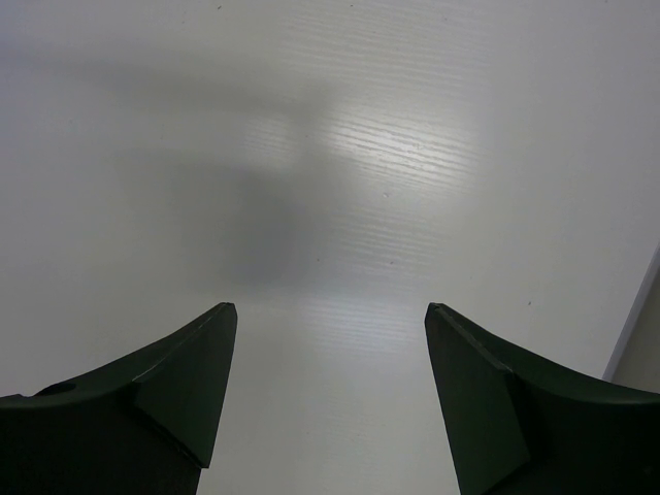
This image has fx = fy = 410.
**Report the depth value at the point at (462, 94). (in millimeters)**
Depth: 261 millimeters.

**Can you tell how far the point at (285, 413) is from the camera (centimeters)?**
That's 32.0 centimeters.

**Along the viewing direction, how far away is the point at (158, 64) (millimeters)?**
The point at (158, 64) sits about 244 millimeters away.

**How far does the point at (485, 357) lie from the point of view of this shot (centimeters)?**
The point at (485, 357) sits about 9.2 centimeters away.

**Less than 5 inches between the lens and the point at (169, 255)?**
No

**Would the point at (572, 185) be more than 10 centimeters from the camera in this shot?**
Yes

